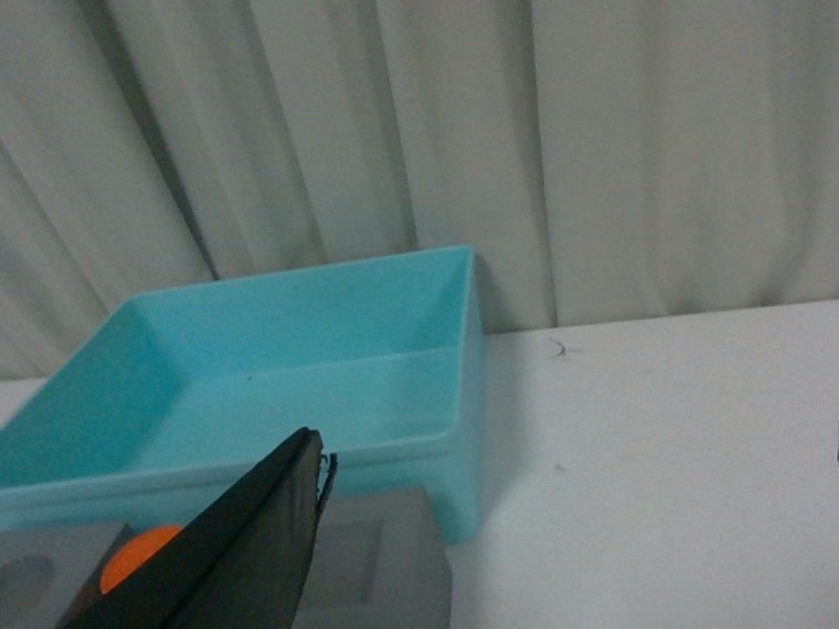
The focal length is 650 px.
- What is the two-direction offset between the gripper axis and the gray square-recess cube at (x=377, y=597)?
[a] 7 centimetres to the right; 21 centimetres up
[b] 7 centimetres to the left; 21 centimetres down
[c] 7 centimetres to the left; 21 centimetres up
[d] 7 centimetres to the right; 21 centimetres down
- [b] 7 centimetres to the left; 21 centimetres down
